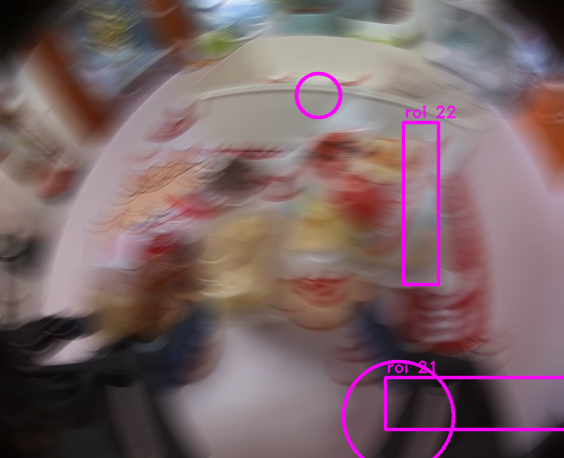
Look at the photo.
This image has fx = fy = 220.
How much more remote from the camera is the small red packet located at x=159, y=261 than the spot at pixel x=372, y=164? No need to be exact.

~4 cm

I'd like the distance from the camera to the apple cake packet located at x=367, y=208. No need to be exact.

~12 cm

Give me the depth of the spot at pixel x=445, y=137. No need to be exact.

~14 cm

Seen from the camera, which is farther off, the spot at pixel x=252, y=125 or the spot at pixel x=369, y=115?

the spot at pixel x=252, y=125

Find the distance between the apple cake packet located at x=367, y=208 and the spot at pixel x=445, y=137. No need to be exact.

~12 cm

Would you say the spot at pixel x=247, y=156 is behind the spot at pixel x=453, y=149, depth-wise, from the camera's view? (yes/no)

yes

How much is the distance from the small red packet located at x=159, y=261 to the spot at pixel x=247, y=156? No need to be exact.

~15 cm

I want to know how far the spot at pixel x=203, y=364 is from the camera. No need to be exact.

~15 cm

